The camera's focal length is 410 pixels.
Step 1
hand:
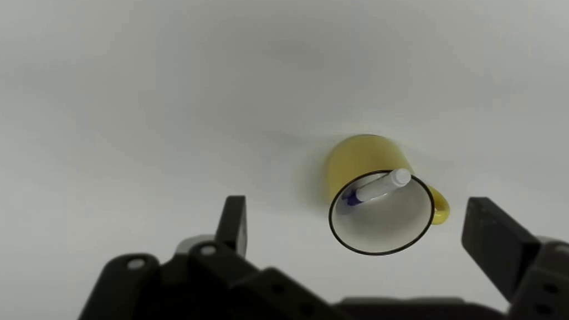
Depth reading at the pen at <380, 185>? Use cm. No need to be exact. About 36 cm.
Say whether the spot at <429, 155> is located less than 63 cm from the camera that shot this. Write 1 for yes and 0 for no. 1
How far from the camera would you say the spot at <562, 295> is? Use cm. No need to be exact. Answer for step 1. About 9 cm.
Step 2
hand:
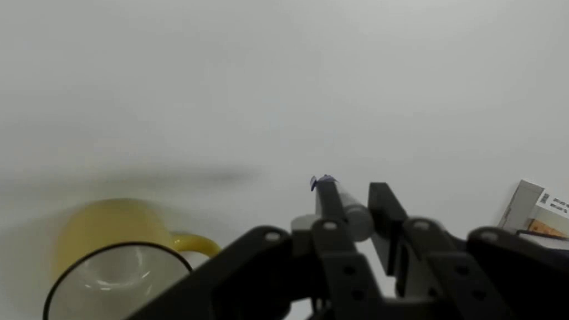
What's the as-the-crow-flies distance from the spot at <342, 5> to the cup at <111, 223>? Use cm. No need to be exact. About 26 cm.
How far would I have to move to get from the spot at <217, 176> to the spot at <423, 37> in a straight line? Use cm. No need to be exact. About 25 cm.
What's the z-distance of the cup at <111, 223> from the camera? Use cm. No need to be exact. About 28 cm.
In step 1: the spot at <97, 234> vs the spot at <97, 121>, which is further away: The spot at <97, 234>.
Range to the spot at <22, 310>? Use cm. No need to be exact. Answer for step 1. About 55 cm.
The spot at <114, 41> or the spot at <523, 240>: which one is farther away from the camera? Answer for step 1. The spot at <114, 41>.
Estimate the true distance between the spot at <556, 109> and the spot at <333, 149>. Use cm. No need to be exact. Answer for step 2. About 37 cm.
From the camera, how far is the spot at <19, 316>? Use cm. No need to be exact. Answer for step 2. About 32 cm.
